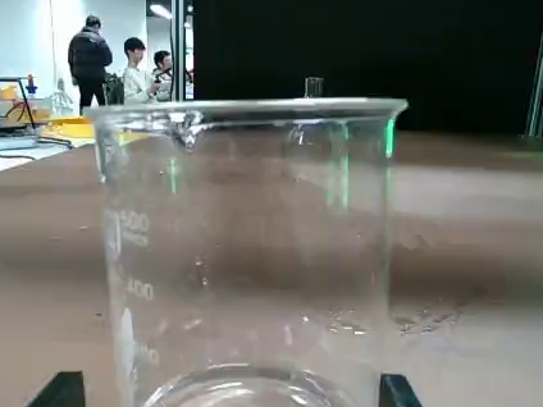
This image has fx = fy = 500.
camera to the surface at (x=506, y=92) distance pls
[cm]
=> around 160.4 cm
camera to the surface at (x=210, y=318) distance pls
[cm]
=> around 14.3 cm
camera to the surface at (x=448, y=269) distance pls
[cm]
=> around 37.1 cm
camera to the surface at (x=122, y=151) distance pls
[cm]
=> around 13.1 cm
camera to the surface at (x=182, y=155) distance pls
[cm]
=> around 12.6 cm
